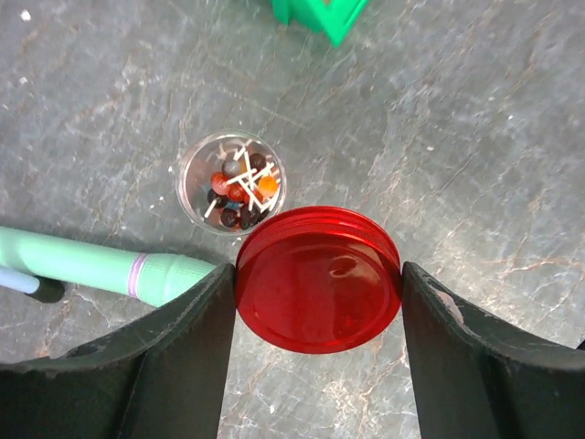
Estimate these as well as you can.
Operator: So how far away from us is the surface at (28, 115) in this picture?
Robot: 13.9 inches
Operator: What's the camera's distance to the surface at (323, 93)?
Robot: 13.6 inches
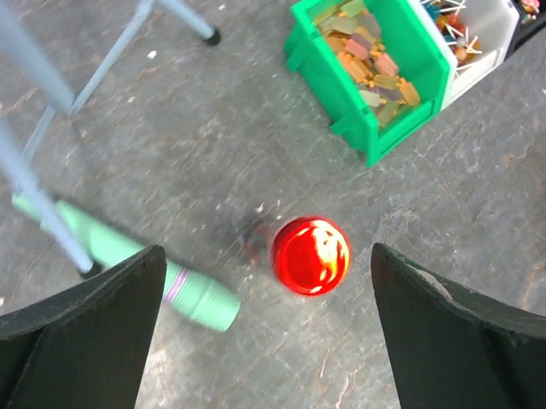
Operator: So how far away from us is the surface at (55, 223) in this picture?
Robot: 10.4 inches
Operator: What's the camera's distance to the surface at (346, 90)?
Robot: 14.2 inches
